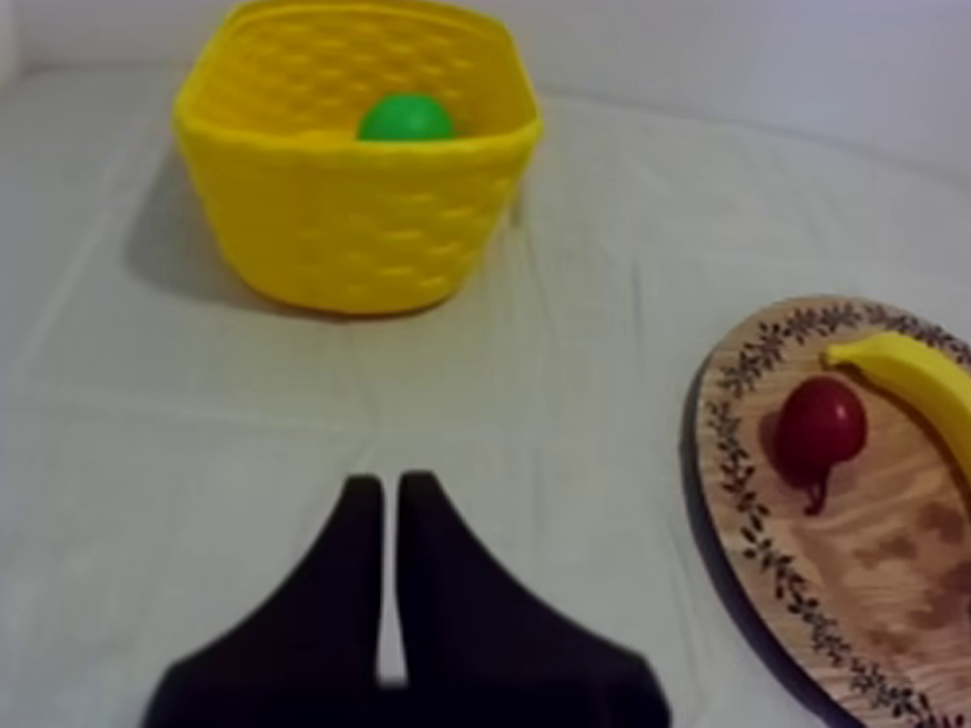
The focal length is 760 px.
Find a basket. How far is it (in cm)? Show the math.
Position in the image: (355, 221)
Edges: (184, 155), (529, 155)
Span in the image = 529 - 184 = 345 px
True span ≈ 17.4 cm
Depth = focal length × true span / span in the image = 760 × 17.4 / 345 = 38.3 cm
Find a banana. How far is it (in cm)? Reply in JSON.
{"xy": [901, 364], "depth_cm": 38.2}
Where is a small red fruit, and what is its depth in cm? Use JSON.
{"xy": [823, 416], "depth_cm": 33.1}
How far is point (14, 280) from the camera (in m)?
0.45
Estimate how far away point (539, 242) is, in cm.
50.4
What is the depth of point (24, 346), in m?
0.41
